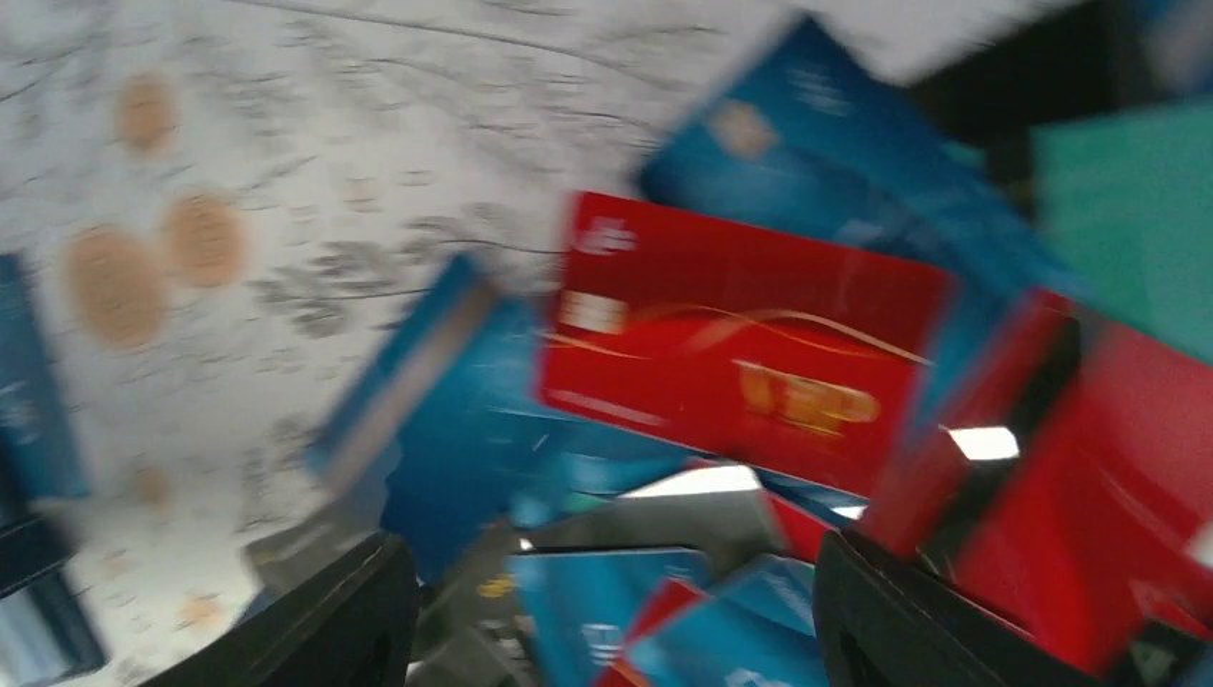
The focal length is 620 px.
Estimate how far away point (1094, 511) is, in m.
0.13
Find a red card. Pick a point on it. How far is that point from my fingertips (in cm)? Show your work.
Where the fingertips would meet: at (621, 567), depth ≈ 9.5 cm
Red card: at (738, 339), depth ≈ 14.2 cm
Ahead = object depth - fingertip depth = 14.2 - 9.5 = 4.7 cm
Right of the fingertips ≈ 2.8 cm
Down from the fingertips ≈ -3.6 cm
Distance = √(ahead² + right² + down²) = √(4.7² + 2.8² + (-3.6)²) = 6.5 cm
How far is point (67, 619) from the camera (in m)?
0.22
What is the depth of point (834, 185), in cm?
13.3
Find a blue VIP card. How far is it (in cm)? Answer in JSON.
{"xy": [582, 590], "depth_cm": 16.5}
